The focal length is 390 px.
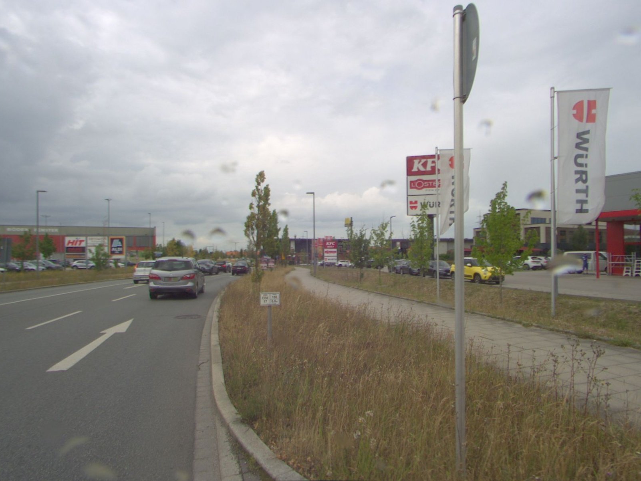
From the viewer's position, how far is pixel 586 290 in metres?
19.6

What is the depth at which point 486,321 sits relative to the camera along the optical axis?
827 cm

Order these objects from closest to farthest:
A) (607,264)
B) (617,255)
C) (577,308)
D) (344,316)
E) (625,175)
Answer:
(344,316), (577,308), (625,175), (617,255), (607,264)

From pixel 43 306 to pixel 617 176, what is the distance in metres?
32.2

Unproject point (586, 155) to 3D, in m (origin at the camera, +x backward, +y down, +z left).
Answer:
(-11.92, -2.48, -8.08)

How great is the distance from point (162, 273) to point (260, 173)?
7.35 meters

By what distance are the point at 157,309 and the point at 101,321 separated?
2228mm

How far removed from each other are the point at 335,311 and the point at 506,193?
11.0 metres

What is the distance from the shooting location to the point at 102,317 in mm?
9939

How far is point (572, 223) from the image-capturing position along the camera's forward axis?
11830 millimetres

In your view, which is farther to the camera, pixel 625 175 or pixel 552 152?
pixel 625 175

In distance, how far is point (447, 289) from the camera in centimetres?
2505

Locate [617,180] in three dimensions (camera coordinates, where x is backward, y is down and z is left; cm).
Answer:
(-2613, -381, -1979)

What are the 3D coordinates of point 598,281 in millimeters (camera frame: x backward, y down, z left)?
(-24469, 2486, -17426)

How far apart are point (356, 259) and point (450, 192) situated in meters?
18.8

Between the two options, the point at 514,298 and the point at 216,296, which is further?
the point at 514,298

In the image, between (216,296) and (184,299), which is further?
(216,296)

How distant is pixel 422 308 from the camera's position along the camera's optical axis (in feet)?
33.8

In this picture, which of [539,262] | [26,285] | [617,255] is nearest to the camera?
[26,285]

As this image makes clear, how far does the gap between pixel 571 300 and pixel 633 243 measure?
1825cm

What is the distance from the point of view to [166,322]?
9.25m

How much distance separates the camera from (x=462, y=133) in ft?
8.52

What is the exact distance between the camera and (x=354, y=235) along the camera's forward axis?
36.3 meters
